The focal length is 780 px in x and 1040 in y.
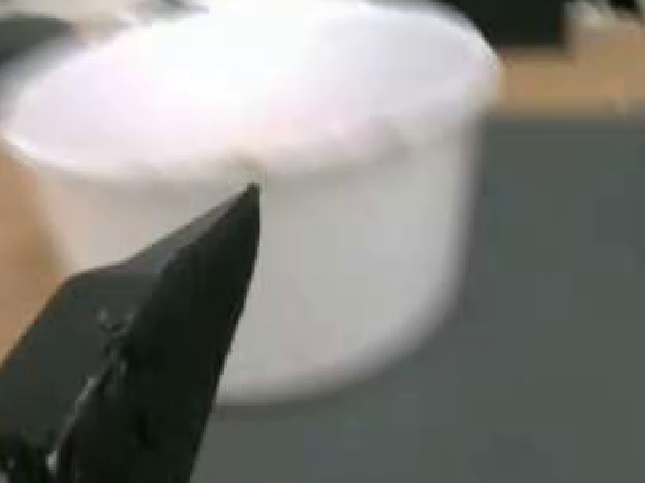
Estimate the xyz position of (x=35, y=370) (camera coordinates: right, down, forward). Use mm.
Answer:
(-30, 11, 93)

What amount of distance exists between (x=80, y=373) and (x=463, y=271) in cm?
34.0

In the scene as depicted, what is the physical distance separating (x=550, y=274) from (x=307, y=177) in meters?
0.17

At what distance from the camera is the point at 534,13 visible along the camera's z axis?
696mm

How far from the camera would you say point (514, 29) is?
0.70 meters

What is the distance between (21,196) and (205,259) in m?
0.48

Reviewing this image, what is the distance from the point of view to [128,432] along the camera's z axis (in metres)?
0.10

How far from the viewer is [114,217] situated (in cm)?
31.9

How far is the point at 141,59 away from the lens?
46.7cm

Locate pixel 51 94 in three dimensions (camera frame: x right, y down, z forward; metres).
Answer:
(-0.128, -0.054, 0.417)

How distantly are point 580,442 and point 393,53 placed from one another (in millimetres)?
220

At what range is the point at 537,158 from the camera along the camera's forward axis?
52.1 cm

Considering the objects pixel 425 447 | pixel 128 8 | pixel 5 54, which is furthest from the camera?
pixel 128 8

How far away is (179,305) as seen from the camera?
0.11 meters

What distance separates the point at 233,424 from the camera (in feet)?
1.13

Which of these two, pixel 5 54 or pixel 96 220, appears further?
pixel 5 54

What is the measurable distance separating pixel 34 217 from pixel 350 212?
0.29m

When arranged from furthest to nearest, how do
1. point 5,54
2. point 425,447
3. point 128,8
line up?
point 128,8 > point 5,54 > point 425,447

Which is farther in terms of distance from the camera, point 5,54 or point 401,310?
point 5,54

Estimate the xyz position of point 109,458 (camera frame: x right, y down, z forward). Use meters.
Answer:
(-0.022, 0.018, 0.091)

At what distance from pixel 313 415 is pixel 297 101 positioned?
0.19 m

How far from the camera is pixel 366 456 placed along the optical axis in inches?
12.52

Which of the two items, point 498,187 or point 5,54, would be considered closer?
point 498,187
